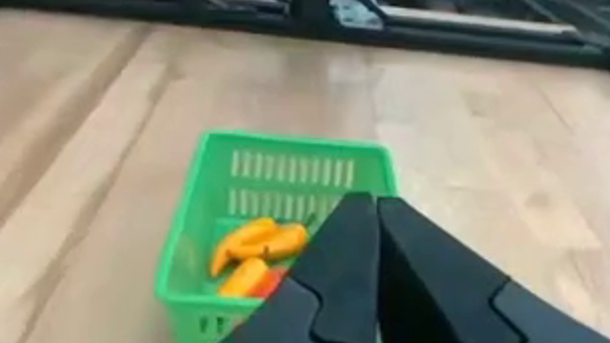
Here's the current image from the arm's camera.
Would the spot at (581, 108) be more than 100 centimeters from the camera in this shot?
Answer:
No
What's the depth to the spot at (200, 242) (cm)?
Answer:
34.5
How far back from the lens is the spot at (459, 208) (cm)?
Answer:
45.1
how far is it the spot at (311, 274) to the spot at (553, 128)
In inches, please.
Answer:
22.1
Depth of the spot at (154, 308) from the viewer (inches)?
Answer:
13.3
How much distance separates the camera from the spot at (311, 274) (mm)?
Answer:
77
